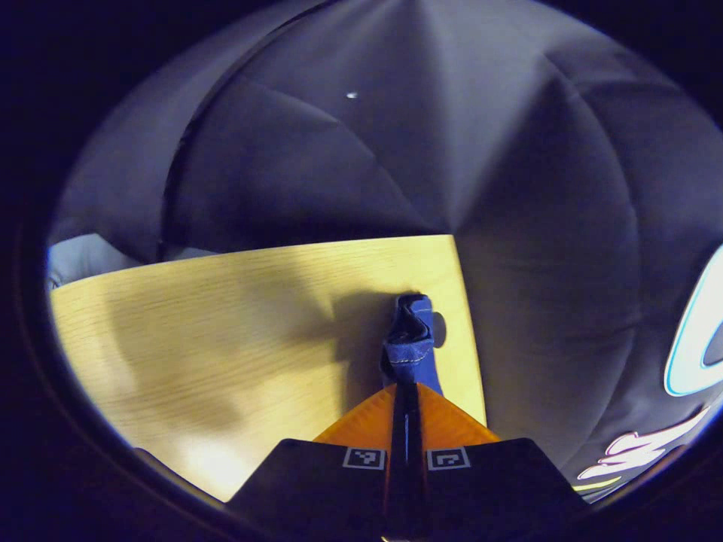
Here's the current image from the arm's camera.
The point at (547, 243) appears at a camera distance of 23 cm.
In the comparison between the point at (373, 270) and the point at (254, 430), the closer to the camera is the point at (254, 430).
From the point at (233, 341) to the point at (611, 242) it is 37 cm.
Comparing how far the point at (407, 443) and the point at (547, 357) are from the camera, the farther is the point at (547, 357).
